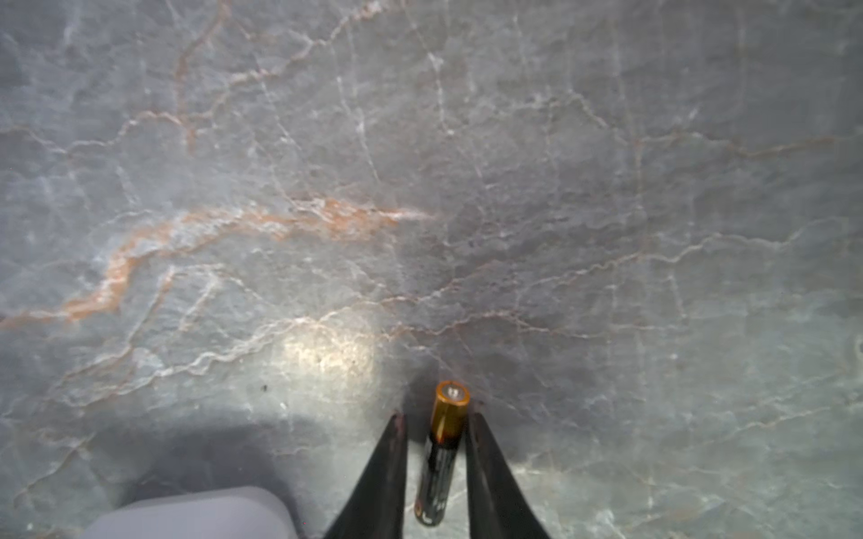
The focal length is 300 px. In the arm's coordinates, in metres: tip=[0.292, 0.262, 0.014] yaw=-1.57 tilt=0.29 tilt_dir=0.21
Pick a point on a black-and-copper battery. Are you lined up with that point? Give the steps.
Black-and-copper battery: pixel (451, 395)
Where the gripper would land: (435, 434)
Gap right in the picture ≈ 0.004 m
Gap up in the picture ≈ 0.014 m
Picture right, in the arm's axes = (cos(yaw), sin(yaw)) = (cos(-1.57), sin(-1.57)) = (0.001, -1.000)
Picture up, in the arm's axes = (-sin(yaw), cos(yaw)) = (1.000, 0.001)
Move = gap right × picture right + gap up × picture up = 0.004 × (0.001, -1.000) + 0.014 × (1.000, 0.001) = (0.014, -0.004) m
Target = tip + move = (0.292, 0.262) + (0.014, -0.004) = (0.306, 0.258) m
Distance to move = √(0.014² + (-0.004)²) = 0.015 m
Lined up (within 0.02 m)? 0.015 < 0.02, so yes
